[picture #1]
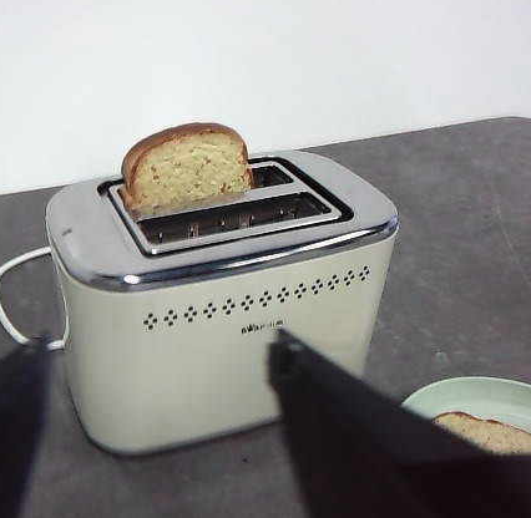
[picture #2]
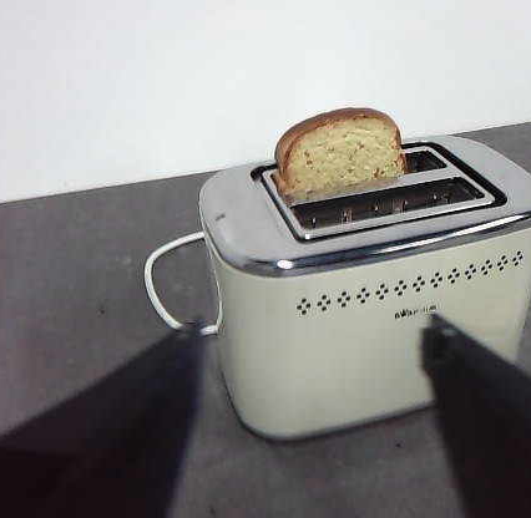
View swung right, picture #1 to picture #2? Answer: no
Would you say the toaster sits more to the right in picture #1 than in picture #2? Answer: no
